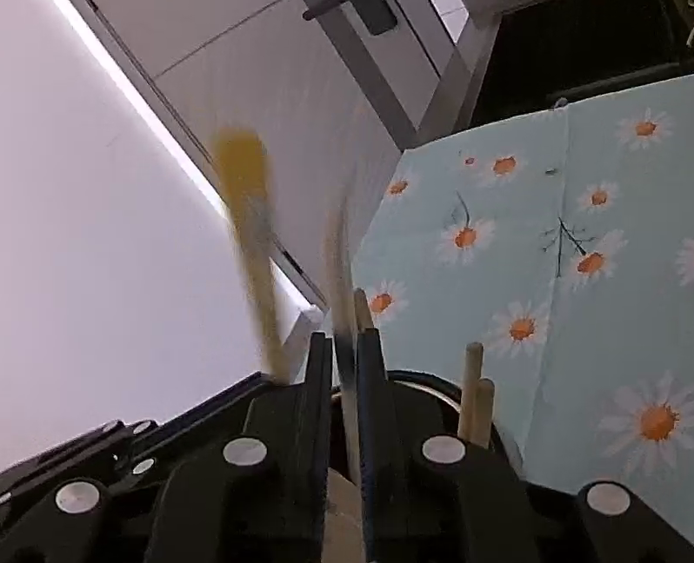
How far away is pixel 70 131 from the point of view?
4.295 ft

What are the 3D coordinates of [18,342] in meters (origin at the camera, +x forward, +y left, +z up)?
(1.187, 0.840, -0.181)

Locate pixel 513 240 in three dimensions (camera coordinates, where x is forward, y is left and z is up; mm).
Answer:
(411, -133, 31)

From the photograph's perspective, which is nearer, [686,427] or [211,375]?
[686,427]

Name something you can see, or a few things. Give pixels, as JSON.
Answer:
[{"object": "yellow-tipped utensil", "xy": [250, 230]}, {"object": "thin blurred handle", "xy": [341, 239]}]

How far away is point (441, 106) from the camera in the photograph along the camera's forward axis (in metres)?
0.676

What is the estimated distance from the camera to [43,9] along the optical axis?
1214 mm

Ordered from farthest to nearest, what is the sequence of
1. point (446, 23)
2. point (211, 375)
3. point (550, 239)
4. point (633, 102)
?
point (211, 375), point (446, 23), point (633, 102), point (550, 239)

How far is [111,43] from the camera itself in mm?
1313

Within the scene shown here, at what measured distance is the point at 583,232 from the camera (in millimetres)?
371

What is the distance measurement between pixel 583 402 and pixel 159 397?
1.432 m

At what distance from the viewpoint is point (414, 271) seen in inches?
17.83

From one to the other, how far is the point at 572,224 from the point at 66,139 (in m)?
1.366

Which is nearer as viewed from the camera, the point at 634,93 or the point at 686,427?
the point at 686,427

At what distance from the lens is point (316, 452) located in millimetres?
85

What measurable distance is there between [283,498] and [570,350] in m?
0.277

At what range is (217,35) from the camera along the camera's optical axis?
3.919ft

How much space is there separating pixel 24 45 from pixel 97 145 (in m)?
0.372
